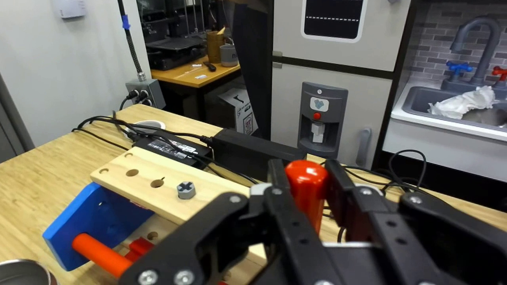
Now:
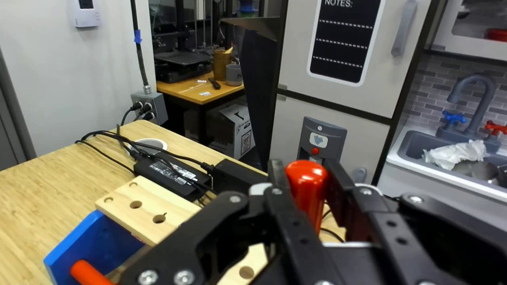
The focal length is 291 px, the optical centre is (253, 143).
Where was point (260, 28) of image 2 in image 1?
[250, 1]
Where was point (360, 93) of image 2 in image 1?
[358, 49]
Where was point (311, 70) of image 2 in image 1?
[305, 32]
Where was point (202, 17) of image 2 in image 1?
[192, 2]
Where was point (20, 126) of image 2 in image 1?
[18, 125]
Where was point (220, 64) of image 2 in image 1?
[213, 46]
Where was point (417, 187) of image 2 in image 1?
[426, 141]
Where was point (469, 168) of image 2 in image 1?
[479, 116]
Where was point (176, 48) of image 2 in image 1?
[168, 35]
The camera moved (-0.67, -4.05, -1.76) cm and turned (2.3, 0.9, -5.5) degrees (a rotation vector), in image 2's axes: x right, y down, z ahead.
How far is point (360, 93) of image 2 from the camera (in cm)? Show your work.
In image 1: (358, 49)
Lens distortion: small
Corrected for the turn = (358, 49) rotated by (-2.3, -0.9, 5.5) degrees = (360, 72)
Shift in y = 72 − 93 = -21 px
Pixels from centre = 72 − 143 = -71 px
Depth = (focal length × move down − pixels from centre × move ahead) / shift = (291 × (-4.05) − (-71) × (-1.76)) / (-21) = (-1178.55 − 124.96) / (-21) = -1303.51 / (-21) = 62.1 cm
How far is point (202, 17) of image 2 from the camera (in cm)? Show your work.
In image 1: (192, 2)
Lens distortion: small
Corrected for the turn = (192, 2) rotated by (-2.3, -0.9, 5.5) degrees = (201, 10)
Shift in y = 10 − 17 = -7 px, too small to triangulate
Depth ≈ 195.2 cm
